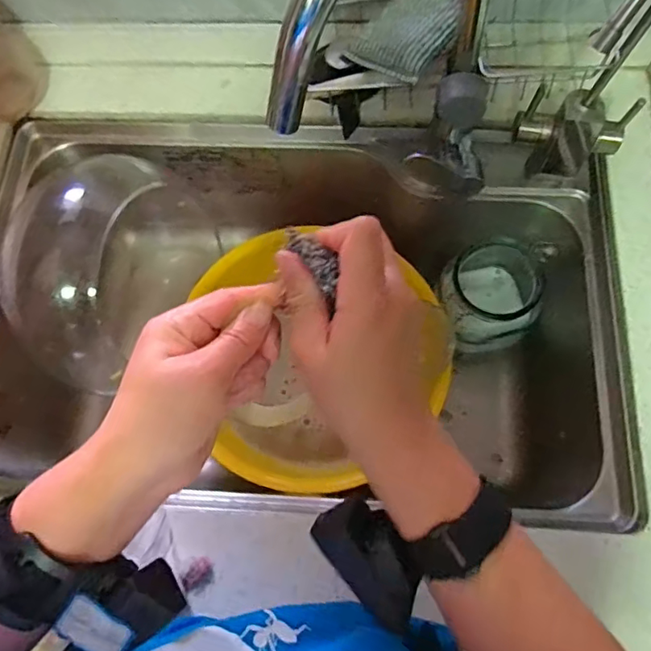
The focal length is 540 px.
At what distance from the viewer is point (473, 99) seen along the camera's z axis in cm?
46.9

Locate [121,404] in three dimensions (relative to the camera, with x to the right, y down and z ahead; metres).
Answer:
(-0.100, 0.039, 0.265)

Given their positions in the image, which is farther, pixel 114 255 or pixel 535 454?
pixel 114 255

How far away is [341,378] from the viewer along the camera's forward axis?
0.907 feet

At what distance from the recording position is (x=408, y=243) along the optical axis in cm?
71.8

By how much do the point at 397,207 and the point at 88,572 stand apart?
54.6 centimetres

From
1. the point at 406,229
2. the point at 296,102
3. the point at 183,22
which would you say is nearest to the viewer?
the point at 296,102

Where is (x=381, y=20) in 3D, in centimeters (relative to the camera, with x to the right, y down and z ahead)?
(5.0, -27.1, 48.3)

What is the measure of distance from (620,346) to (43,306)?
1.876 ft

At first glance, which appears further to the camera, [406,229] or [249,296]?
[406,229]

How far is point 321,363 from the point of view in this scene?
28.0 cm

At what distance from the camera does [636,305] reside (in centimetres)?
52.4

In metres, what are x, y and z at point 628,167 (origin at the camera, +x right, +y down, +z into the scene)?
(0.316, -0.165, 0.568)

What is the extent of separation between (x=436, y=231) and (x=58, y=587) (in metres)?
0.573

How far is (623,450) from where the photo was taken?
495mm

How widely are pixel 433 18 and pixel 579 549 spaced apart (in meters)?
0.471

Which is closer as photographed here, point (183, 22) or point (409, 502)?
point (409, 502)

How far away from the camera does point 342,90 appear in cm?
49.1

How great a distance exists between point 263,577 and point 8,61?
61.6 centimetres

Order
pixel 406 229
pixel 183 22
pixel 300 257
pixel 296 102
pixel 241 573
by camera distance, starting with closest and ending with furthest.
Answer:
pixel 300 257
pixel 296 102
pixel 241 573
pixel 183 22
pixel 406 229

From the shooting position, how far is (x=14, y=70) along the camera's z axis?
62.2cm

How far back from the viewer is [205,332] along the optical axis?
11.47 inches

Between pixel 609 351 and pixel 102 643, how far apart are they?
48.3 centimetres
